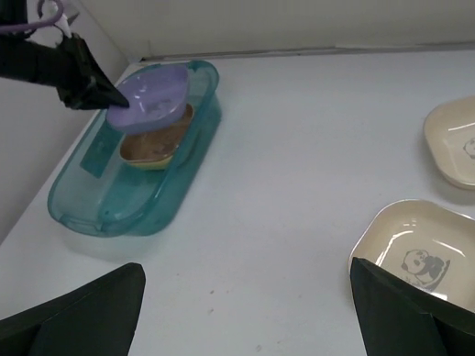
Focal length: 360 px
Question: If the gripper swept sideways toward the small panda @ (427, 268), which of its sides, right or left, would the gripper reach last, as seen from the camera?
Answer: Right.

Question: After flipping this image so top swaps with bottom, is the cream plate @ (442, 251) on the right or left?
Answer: Right.

